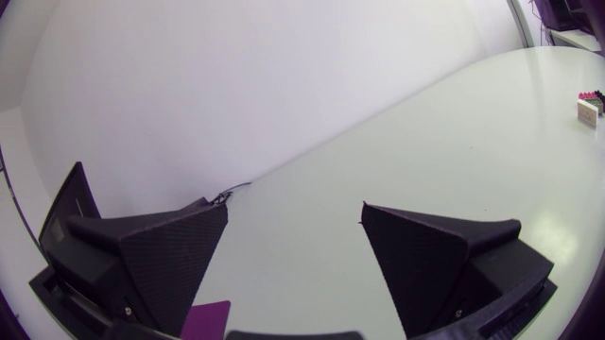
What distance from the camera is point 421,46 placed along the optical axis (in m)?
0.653

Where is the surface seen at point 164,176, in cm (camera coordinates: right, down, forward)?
(-57.3, 10.0, 83.4)

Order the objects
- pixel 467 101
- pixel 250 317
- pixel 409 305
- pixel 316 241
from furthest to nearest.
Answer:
pixel 467 101 → pixel 316 241 → pixel 250 317 → pixel 409 305

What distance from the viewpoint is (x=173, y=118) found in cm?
75.2

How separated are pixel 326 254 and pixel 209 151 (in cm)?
64.4

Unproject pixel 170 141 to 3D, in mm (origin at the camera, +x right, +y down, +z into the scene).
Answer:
(-500, -51, 782)

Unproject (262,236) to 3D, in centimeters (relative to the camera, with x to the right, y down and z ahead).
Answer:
(-6.5, 18.1, 44.1)

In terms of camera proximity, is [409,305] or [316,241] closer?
[409,305]

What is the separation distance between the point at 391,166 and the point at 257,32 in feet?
1.988

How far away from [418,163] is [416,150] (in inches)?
2.05

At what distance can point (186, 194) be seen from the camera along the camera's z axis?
861mm

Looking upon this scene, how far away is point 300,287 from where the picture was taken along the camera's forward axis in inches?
10.48

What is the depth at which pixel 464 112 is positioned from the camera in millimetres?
398

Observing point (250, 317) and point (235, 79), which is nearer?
point (250, 317)

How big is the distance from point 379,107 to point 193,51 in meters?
0.723

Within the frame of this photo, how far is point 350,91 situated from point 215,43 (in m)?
0.516

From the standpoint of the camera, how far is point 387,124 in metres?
0.617

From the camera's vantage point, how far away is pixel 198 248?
7.7cm

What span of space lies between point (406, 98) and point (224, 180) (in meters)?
0.790

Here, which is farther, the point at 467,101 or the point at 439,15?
the point at 439,15

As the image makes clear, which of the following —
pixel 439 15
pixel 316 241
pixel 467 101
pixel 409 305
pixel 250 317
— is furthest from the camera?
pixel 439 15

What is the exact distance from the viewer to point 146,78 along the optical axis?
69.5cm

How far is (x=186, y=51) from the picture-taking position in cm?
67.0
